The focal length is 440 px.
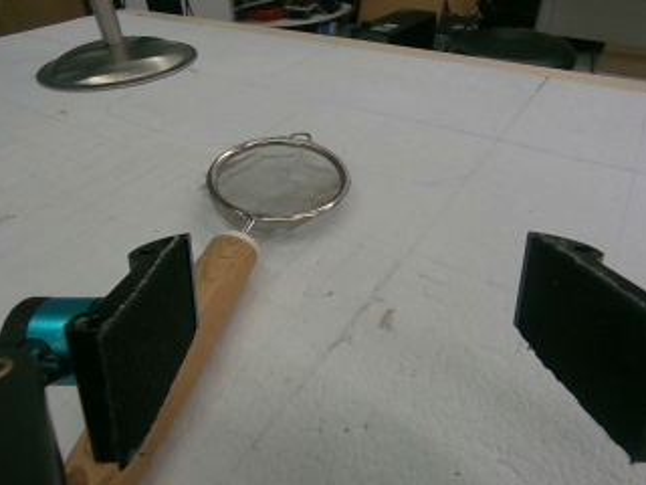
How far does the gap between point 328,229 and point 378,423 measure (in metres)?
0.096

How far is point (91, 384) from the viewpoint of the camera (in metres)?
0.063

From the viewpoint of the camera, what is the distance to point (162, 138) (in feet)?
0.945

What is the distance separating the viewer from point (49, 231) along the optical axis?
21.1 cm

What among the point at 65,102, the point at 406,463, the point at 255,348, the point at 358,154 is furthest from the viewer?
the point at 65,102

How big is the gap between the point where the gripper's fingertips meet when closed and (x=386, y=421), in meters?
0.051

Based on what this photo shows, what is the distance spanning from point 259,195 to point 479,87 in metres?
0.204

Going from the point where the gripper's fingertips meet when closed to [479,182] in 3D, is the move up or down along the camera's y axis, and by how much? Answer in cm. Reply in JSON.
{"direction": "up", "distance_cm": 3.7}

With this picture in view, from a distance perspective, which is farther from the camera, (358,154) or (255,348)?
(358,154)

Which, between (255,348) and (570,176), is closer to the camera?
(255,348)

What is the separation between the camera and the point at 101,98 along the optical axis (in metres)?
0.354

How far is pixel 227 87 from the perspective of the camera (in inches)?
14.09

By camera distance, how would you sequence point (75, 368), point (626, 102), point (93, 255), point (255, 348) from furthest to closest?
point (626, 102) > point (93, 255) > point (255, 348) > point (75, 368)

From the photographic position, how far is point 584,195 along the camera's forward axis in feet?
0.713

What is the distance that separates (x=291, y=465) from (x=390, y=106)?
0.256 m

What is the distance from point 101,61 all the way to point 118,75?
0.039 meters

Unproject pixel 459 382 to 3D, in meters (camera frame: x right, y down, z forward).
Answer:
(0.043, 0.044, 0.139)

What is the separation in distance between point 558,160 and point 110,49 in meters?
0.399

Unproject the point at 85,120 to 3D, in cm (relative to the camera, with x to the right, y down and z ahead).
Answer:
(-17.5, -9.0, 31.8)

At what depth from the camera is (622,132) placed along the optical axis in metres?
0.266

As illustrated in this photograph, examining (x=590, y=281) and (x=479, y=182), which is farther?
(x=479, y=182)

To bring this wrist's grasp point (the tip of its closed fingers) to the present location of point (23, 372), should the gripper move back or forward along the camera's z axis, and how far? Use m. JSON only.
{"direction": "back", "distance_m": 0.058}

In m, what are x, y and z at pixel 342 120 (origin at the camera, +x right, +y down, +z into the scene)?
(0.013, -0.083, 0.299)

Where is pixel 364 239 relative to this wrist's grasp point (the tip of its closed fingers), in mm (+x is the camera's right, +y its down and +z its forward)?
(13, -8, 85)

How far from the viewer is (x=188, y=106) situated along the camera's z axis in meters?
0.330

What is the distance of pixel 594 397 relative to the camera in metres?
0.077

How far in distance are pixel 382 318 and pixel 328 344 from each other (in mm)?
23
